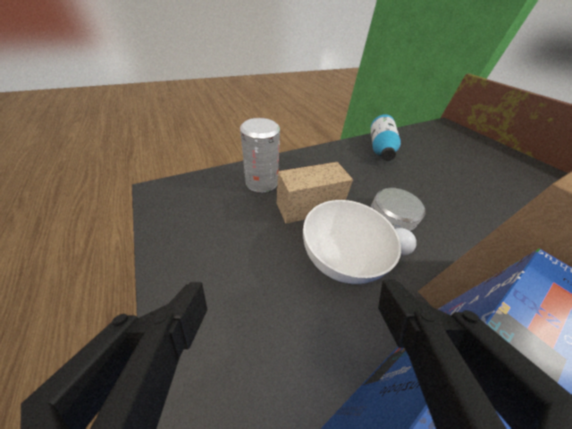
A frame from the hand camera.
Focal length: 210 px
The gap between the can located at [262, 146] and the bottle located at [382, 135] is 25 centimeters.
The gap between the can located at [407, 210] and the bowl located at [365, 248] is 4 centimeters.
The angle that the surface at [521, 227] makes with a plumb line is 0°.
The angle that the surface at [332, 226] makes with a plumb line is 40°.
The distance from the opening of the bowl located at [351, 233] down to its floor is 5 centimeters.
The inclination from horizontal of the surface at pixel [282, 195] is 90°.
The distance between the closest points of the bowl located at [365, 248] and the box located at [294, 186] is 2 centimeters.
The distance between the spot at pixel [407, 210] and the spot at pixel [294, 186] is 20 centimeters.
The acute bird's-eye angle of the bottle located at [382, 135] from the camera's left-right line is 77°.
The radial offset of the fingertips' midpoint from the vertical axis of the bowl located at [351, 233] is 17 centimeters.
